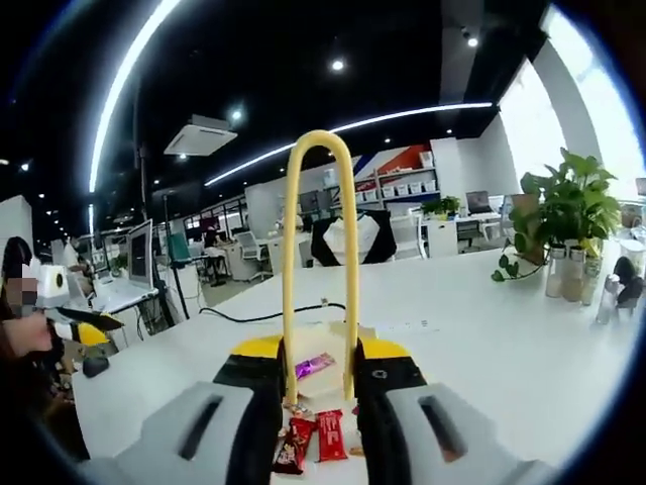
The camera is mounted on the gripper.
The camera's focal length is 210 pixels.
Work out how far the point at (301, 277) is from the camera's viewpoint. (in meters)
0.99 metres
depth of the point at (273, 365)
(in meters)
0.07 metres
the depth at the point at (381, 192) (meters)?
4.69 metres
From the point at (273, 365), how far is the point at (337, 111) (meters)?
3.88 metres
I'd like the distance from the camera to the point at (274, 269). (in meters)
3.48 metres
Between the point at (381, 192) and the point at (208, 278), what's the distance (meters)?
4.44 metres
